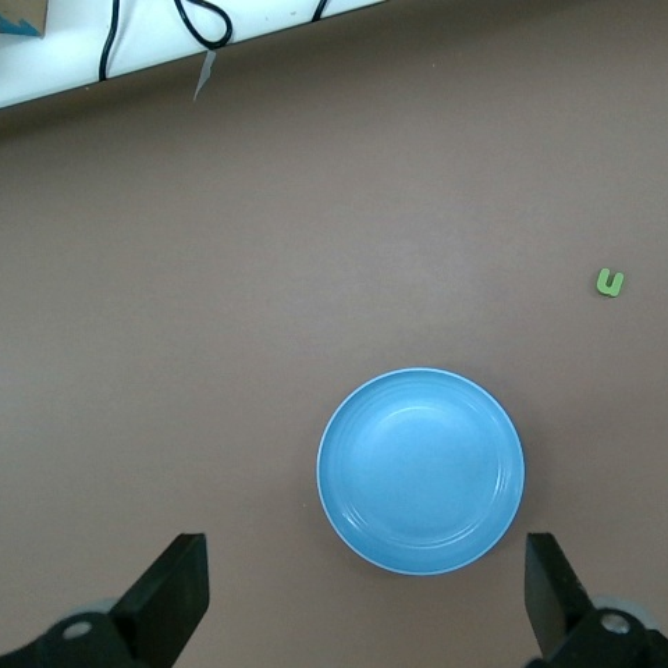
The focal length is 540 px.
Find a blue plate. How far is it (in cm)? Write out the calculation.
Pixel: (420, 465)
Edges: (317, 471), (523, 471)
Size in the image = 523 - 317 = 206 px
Actual size ≈ 19.8 cm
Depth = focal length * actual size / size in the image = 540 * 19.8 / 206 = 51.9 cm
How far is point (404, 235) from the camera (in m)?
0.543
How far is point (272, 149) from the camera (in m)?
0.550
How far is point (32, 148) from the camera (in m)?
0.561
